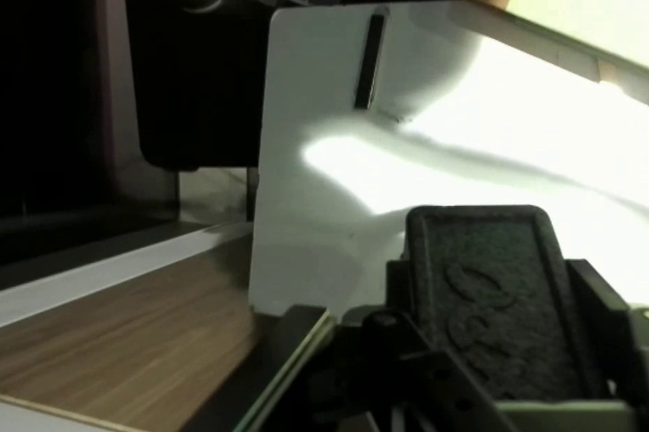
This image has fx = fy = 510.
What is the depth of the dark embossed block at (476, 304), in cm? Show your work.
Actual size ≈ 4.8 cm
Endpoints: (407, 309), (572, 299)
Apparent size = √((572 - 407)² + (309 - 299)²) = 165 px
Distance = focal length × actual size / apparent size = 510 × 4.8 / 165 = 14.8 cm
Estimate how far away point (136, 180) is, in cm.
138.4
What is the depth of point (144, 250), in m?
1.096
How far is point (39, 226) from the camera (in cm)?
110.0
